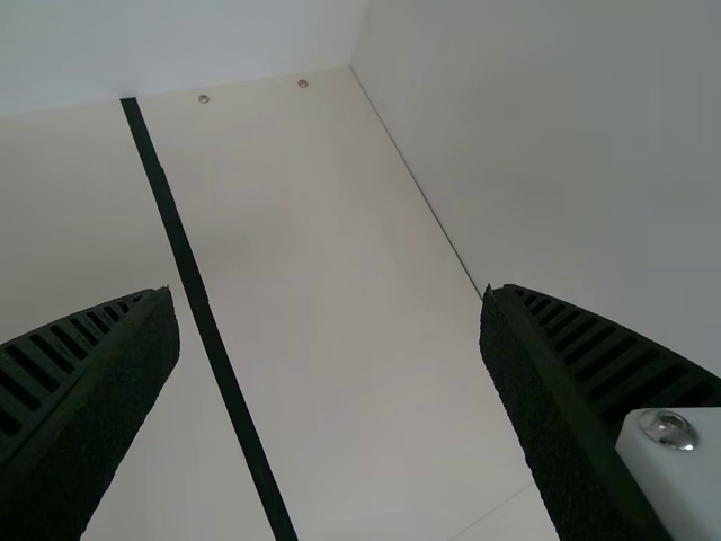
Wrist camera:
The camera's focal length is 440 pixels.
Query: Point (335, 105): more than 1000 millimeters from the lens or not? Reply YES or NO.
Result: NO
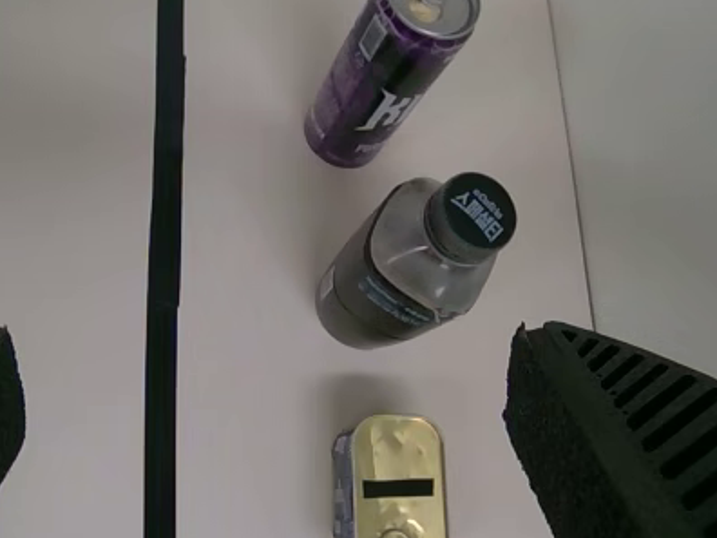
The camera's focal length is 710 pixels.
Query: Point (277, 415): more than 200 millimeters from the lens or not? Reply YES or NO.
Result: YES
